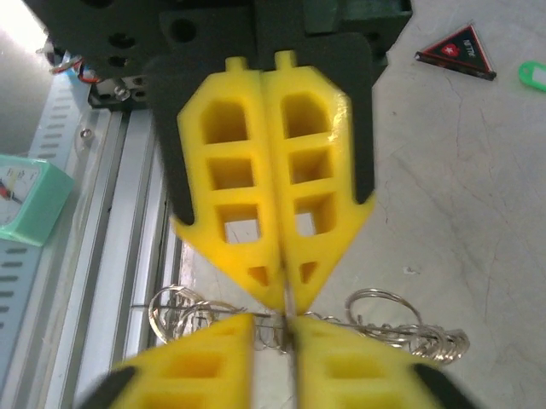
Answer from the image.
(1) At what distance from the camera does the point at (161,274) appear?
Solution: 245 mm
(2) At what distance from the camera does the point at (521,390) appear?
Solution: 197 mm
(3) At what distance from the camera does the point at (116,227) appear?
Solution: 263 mm
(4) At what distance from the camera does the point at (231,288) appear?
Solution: 235 mm
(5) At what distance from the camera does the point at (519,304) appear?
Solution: 217 mm
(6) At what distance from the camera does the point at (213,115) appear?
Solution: 80 mm
